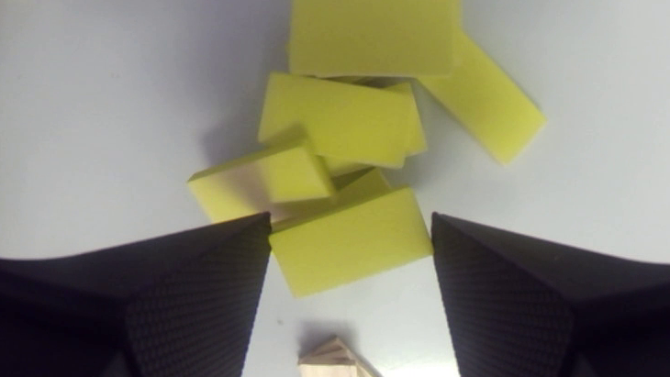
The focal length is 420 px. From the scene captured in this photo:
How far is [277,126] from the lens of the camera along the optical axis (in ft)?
0.38

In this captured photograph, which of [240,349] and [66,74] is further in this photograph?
[66,74]

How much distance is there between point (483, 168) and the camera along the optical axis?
13.1 centimetres

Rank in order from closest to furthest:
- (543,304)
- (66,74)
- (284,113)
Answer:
(543,304) → (284,113) → (66,74)

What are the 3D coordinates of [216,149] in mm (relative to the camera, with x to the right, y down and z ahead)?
(-40, -12, 138)

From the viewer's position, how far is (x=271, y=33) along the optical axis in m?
0.13

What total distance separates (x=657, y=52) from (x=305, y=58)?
130mm

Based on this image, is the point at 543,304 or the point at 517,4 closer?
the point at 543,304

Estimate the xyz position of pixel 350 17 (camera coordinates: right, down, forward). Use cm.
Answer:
(0.4, -4.3, 10.0)

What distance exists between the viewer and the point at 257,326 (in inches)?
5.83

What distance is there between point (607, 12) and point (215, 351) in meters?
0.16

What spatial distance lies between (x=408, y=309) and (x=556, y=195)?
0.06 metres

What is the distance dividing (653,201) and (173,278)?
0.520 ft

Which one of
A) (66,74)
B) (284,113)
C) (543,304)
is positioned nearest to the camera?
(543,304)

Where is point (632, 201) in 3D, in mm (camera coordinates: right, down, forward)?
(109, 10, 127)

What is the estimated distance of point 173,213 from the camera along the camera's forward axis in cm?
14.4

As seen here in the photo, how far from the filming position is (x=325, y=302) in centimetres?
14.4

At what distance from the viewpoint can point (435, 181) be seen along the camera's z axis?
0.13 meters

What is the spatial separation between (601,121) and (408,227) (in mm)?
77

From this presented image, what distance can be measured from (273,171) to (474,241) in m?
0.06

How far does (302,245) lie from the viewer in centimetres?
13.5

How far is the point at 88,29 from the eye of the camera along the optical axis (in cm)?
13.6

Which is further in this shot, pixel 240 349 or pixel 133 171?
pixel 133 171
